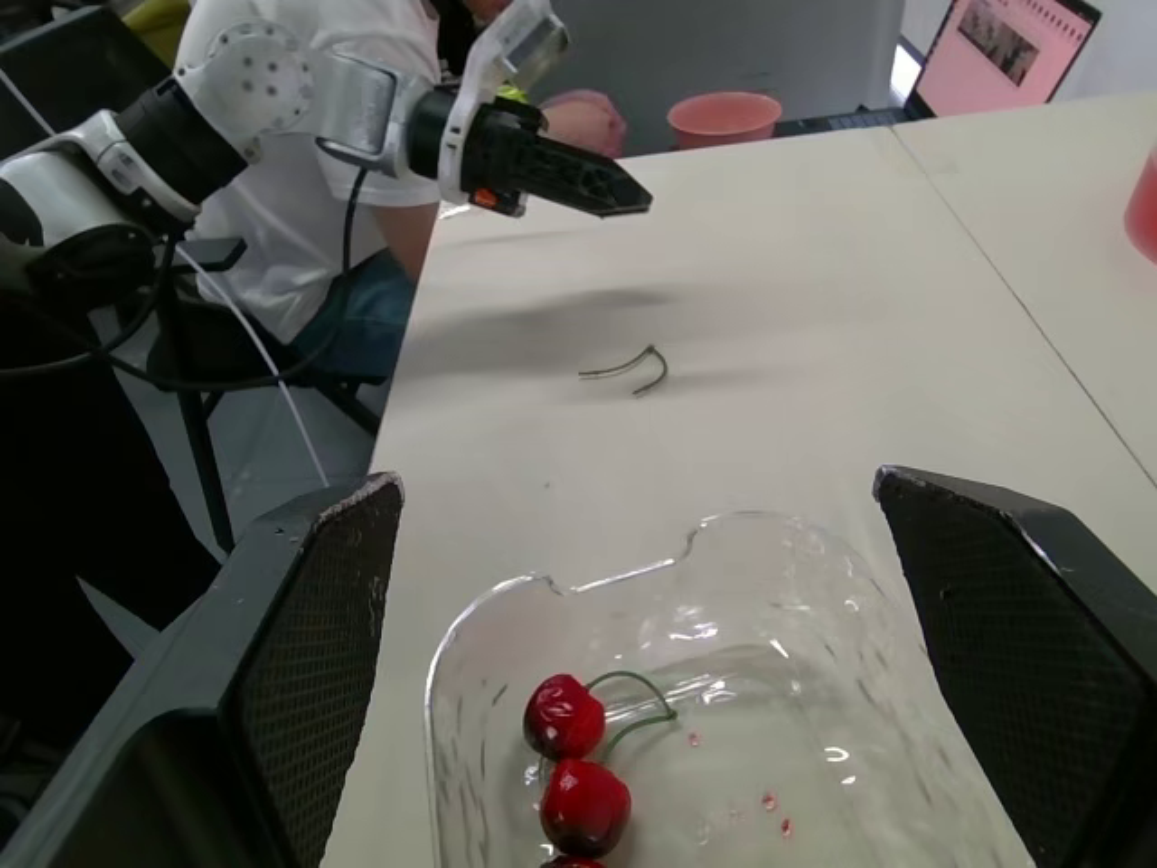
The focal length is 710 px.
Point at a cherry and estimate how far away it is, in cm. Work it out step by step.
Location: (584, 814)
Edge pixels: (544, 796), (624, 824)
Size in the image = √((624 − 544)² + (824 − 796)²) = 85 px
Actual size ≈ 2.9 cm
Depth = focal length × actual size ÷ size in the image = 710 × 2.9 ÷ 85 = 24.2 cm
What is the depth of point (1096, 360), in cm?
38.2
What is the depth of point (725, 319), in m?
0.450
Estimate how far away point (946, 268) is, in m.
0.458
